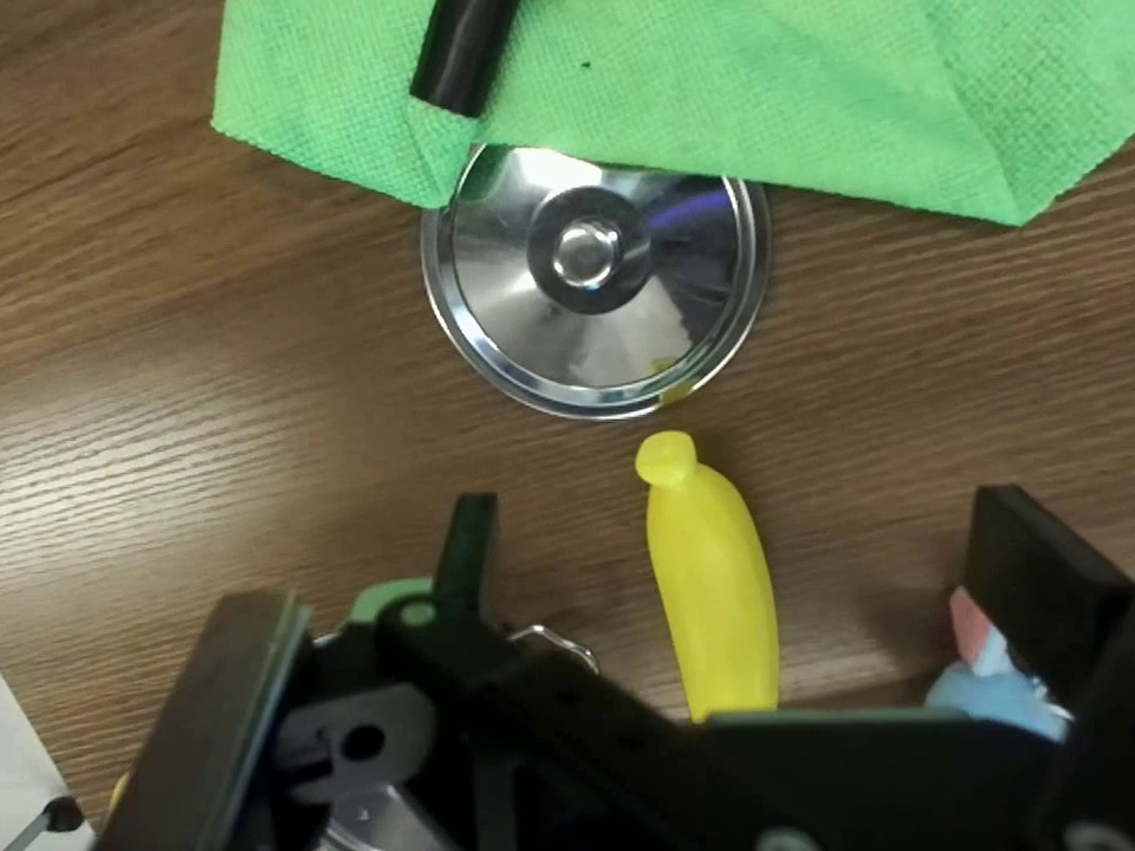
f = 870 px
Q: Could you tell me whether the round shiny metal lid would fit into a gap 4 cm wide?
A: no
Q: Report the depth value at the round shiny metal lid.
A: 24.3 cm
